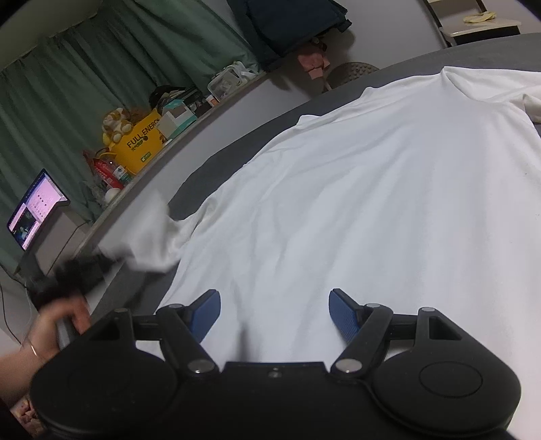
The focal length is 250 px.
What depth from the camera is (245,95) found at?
1130 millimetres

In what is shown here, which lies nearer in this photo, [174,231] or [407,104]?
[407,104]

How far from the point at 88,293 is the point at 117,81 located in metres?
1.540

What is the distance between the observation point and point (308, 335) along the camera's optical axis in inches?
5.95

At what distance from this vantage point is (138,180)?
74.4cm

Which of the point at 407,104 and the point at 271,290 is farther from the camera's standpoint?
the point at 407,104

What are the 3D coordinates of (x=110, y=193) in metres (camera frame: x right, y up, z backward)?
(-0.568, 0.146, -0.735)

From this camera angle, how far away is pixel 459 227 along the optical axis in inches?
5.08

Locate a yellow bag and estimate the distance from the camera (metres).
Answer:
(139, 142), 1.075 metres

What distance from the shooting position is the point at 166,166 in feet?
2.775

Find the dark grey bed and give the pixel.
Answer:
(216, 166)

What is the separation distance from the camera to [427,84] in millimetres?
272

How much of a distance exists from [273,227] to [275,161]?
0.571 feet

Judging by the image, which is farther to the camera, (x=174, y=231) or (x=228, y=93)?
(x=228, y=93)

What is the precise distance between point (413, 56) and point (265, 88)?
922mm

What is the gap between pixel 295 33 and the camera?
3.185ft

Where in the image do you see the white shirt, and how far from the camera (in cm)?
(372, 203), 19.6 cm

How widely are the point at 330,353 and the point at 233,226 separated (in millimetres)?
226

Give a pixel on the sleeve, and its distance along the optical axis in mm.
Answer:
[152,234], 367 mm

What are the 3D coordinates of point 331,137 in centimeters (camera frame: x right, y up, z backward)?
(8.0, 13.8, -33.4)

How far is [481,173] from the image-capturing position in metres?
0.137

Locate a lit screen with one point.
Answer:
(36, 210)
